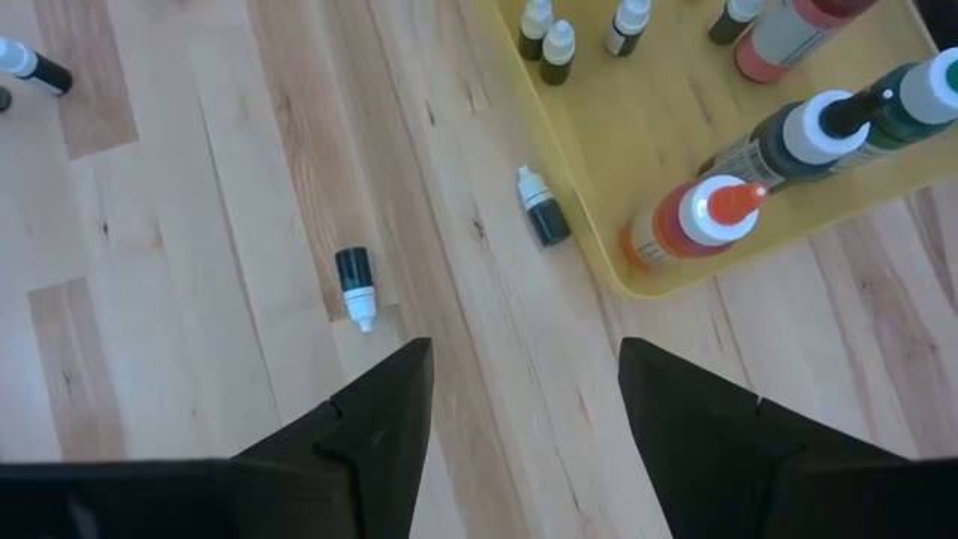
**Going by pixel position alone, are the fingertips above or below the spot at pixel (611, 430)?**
The fingertips appear above the spot at pixel (611, 430) in the picture.

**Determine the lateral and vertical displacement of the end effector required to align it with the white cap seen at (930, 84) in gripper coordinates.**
Shift 17.3 cm right and 5.9 cm up.

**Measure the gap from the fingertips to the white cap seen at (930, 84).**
My estimate: 21.6 cm.

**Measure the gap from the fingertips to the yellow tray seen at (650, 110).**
My estimate: 24.0 cm.

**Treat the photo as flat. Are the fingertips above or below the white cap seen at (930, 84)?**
In the photo, the fingertips are below the white cap seen at (930, 84).

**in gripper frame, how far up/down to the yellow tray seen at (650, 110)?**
The gripper should go 4.5 cm up.

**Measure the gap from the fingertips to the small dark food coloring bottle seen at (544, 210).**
My estimate: 17.8 cm.

